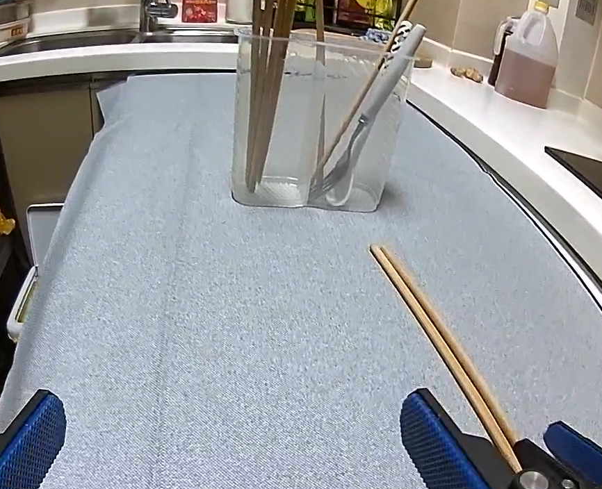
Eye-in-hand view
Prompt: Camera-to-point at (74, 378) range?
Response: Around 20.5 centimeters

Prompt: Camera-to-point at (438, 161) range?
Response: Around 53.9 centimeters

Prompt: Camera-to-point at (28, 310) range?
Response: Around 24.7 centimeters

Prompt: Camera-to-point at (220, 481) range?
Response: Around 17.6 centimeters

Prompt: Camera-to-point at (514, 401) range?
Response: Around 24.3 centimeters

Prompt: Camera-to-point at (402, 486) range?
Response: Around 18.9 centimeters

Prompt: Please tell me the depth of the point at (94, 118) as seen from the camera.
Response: Around 75.6 centimeters

